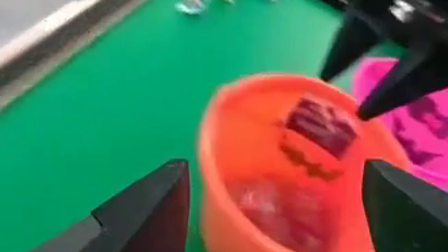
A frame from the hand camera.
<question>Are the gripper's fingertips right or left of the orange bucket at <286, 137> from this viewpoint?</question>
<answer>left</answer>
<question>Is the gripper currently left of the red candy wrapper at <286, 209>? (Y/N)</question>
<answer>Y</answer>
<question>Can you tell me whether moving the gripper 20 centimeters forward would bring its fingertips beyond the pink bucket at <439, 128>? (Y/N)</question>
<answer>N</answer>
<question>Moving left or right — which one takes the gripper away from the pink bucket at <439, 128>?</question>
<answer>left</answer>
<question>Within the camera frame, is the red candy wrapper at <286, 209> situated up or down from the orange bucket at <286, 137>?</question>
<answer>down</answer>
